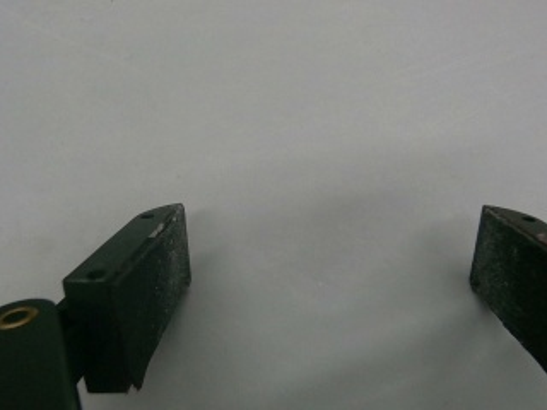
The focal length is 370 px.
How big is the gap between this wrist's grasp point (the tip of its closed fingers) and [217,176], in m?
0.04

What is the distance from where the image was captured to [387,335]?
0.324ft

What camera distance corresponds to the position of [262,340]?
100 mm

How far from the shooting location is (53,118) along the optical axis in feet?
0.47

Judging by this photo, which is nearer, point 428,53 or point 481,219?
point 481,219

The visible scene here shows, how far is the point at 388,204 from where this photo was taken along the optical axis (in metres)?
0.12

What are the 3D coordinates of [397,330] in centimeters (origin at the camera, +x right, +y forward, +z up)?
(3.4, 9.9, -3.4)

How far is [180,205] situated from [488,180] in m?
0.10

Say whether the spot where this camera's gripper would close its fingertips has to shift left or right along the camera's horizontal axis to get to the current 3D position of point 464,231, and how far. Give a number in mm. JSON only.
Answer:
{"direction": "right", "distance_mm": 43}

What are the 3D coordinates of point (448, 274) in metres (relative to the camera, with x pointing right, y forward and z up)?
(0.051, 0.105, -0.020)

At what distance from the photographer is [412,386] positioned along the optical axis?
0.303 ft

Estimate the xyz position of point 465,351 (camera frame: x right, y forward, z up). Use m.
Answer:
(0.051, 0.095, -0.039)

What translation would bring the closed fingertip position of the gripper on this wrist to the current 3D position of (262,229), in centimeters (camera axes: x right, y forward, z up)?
(-1.9, 0.3, 0.0)

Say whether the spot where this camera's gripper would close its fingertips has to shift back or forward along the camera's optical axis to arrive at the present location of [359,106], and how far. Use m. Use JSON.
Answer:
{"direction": "forward", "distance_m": 0.023}

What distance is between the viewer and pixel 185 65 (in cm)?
15.1

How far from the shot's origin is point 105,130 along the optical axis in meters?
0.14

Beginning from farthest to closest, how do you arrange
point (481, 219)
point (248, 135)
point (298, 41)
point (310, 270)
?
1. point (298, 41)
2. point (248, 135)
3. point (310, 270)
4. point (481, 219)

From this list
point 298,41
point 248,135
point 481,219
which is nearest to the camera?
point 481,219

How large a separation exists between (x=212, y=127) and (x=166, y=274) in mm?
69

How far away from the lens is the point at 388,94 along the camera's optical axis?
13.8cm

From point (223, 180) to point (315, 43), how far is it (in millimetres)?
73

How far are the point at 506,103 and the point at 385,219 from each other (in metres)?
0.07

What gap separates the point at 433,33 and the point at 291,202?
0.10 meters

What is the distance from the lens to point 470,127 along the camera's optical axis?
0.422ft

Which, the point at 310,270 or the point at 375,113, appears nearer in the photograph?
the point at 310,270

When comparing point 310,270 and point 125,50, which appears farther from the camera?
point 125,50

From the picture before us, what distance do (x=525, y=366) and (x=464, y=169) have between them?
0.06 meters
